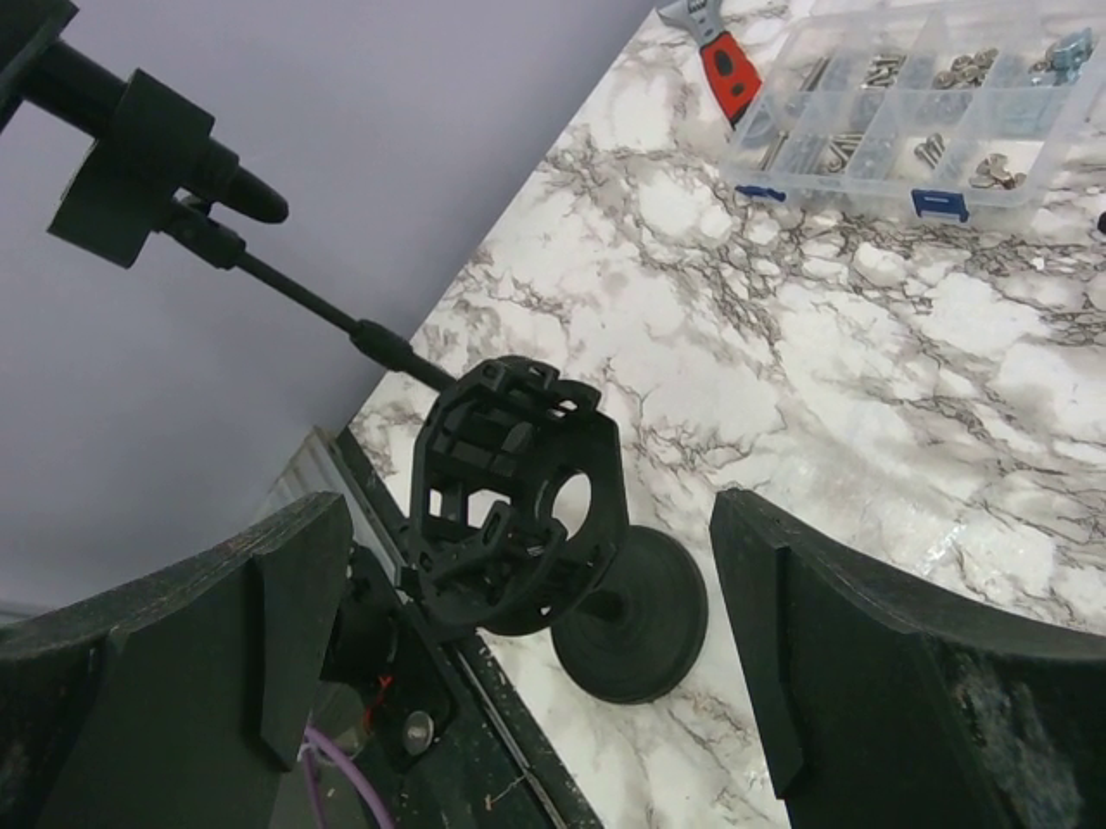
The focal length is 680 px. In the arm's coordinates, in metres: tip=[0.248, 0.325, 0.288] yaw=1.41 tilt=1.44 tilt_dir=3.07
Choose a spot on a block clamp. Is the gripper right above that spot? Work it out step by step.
Block clamp: at (147, 139)
Going straight down, the gripper lands at: (866, 681)
Offset right in the image ≈ -0.203 m
Offset up in the image ≈ 0.234 m
Image right, in the arm's axes = (cos(yaw), sin(yaw)) = (cos(1.41), sin(1.41)) = (0.160, 0.987)
Image up, in the arm's axes = (-sin(yaw), cos(yaw)) = (-0.987, 0.160)
Move = offset right × image right + offset up × image up = -0.203 × (0.160, 0.987) + 0.234 × (-0.987, 0.160) = (-0.263, -0.163) m
Target = tip + move = (0.248, 0.325) + (-0.263, -0.163) = (-0.015, 0.162) m
Distance to move = √((-0.263)² + (-0.163)²) = 0.309 m
Lined up (within 0.02 m)? 0.309 ≥ 0.02, so no
